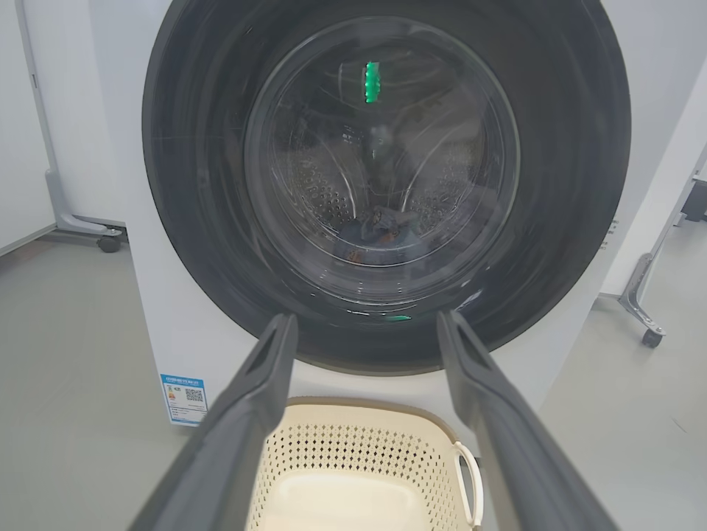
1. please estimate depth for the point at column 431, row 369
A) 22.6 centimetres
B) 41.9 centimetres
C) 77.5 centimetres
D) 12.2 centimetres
B
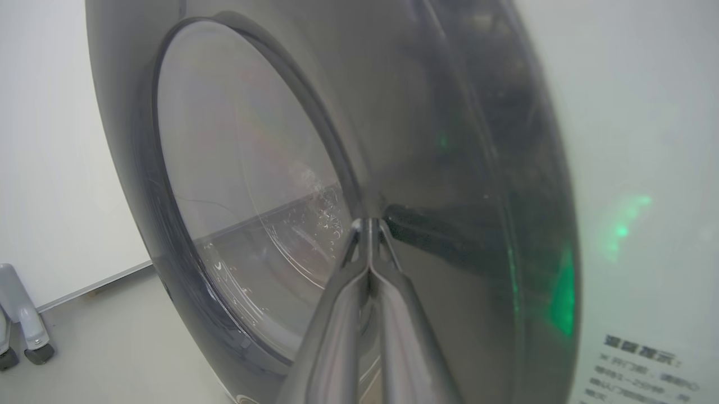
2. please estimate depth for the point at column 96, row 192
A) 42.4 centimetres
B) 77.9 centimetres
B
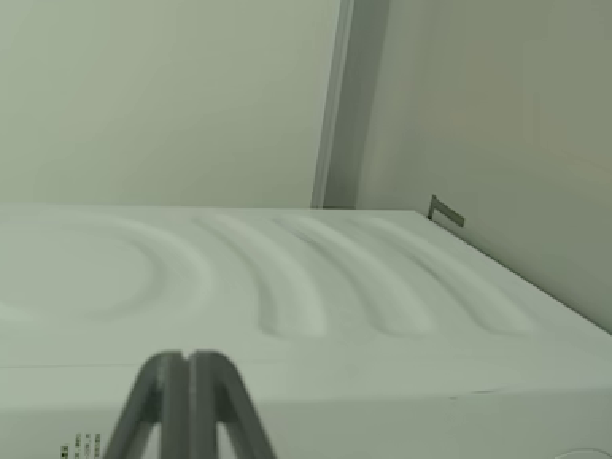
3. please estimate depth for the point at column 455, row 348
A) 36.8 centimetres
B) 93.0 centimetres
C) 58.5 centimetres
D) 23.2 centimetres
C
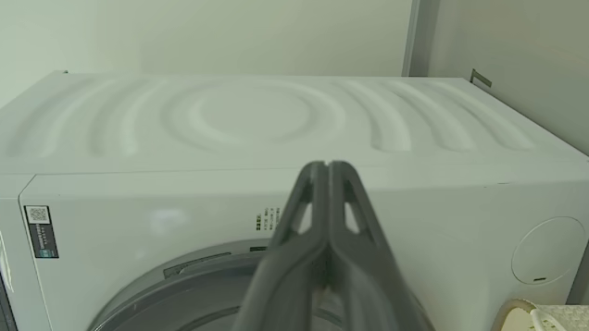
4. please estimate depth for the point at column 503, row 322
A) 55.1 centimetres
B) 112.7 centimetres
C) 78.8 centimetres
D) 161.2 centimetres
A
